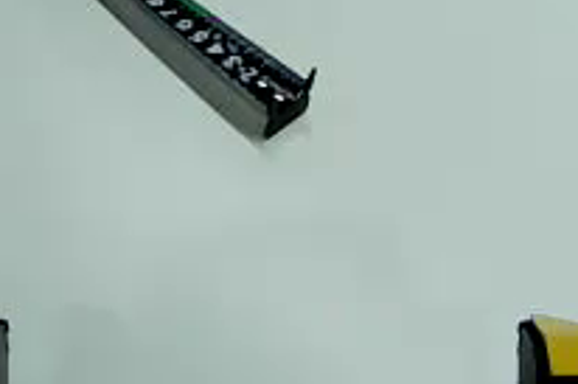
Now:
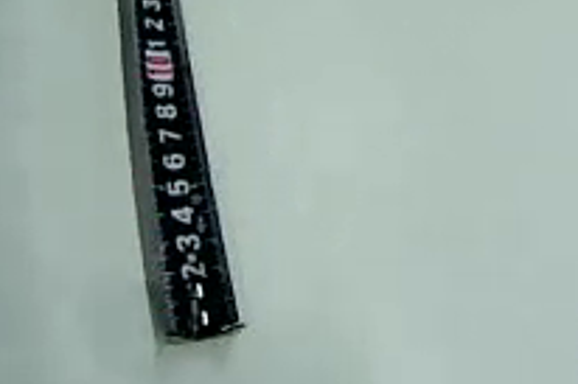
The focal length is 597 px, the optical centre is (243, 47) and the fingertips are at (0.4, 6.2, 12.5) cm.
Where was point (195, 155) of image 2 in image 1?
[229, 39]
